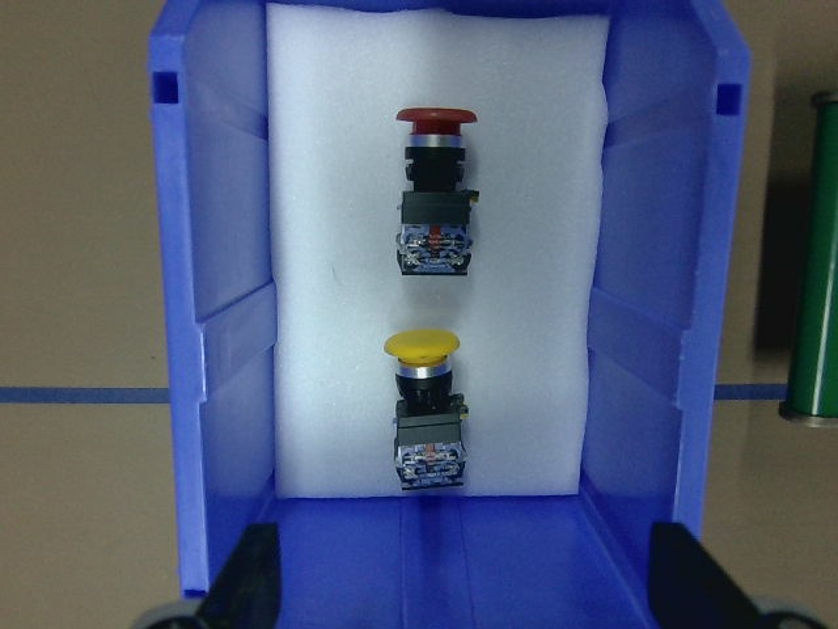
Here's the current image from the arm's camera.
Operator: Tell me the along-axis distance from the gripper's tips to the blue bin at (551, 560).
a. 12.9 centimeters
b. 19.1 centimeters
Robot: a. 12.9 centimeters
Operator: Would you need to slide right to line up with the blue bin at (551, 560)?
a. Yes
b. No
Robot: a. Yes
